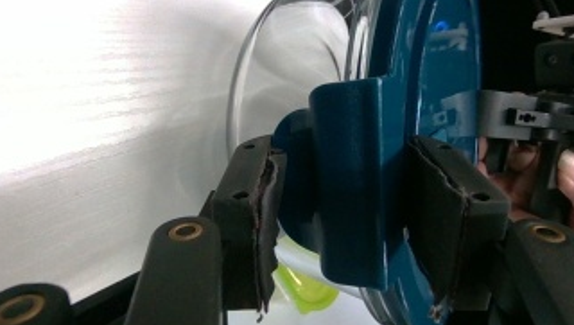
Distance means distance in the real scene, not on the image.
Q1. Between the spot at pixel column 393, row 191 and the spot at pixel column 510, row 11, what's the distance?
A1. around 108.6 cm

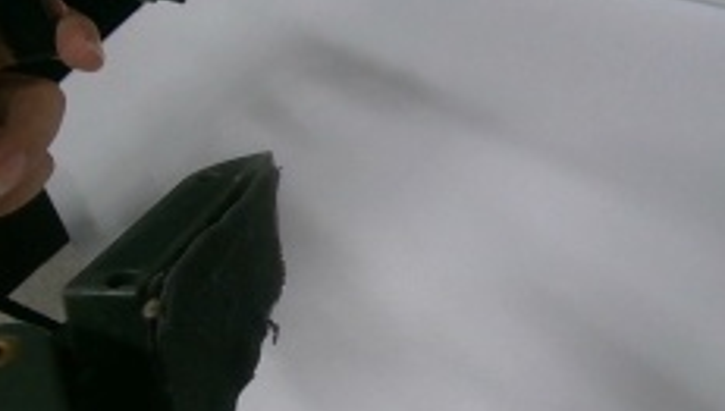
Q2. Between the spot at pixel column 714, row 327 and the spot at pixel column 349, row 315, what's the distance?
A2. around 12.6 cm

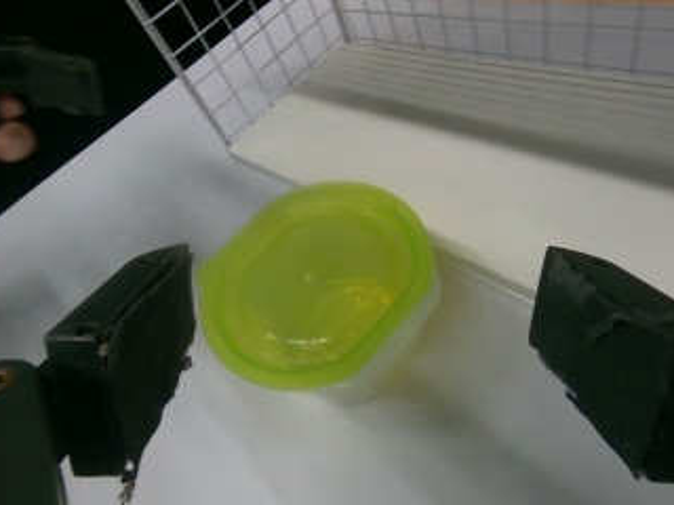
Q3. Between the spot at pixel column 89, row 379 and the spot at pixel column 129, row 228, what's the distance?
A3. around 35.0 cm

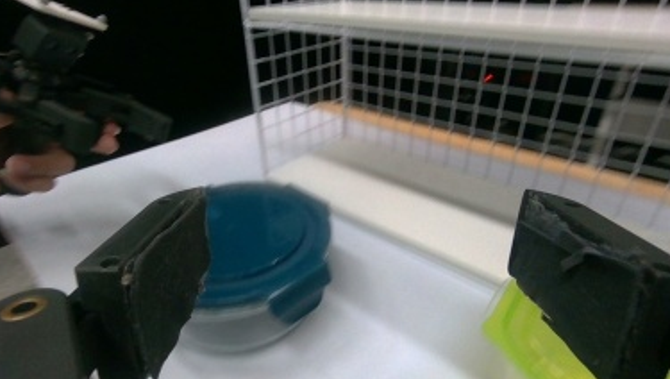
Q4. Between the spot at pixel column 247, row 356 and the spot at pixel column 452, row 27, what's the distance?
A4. around 26.7 cm

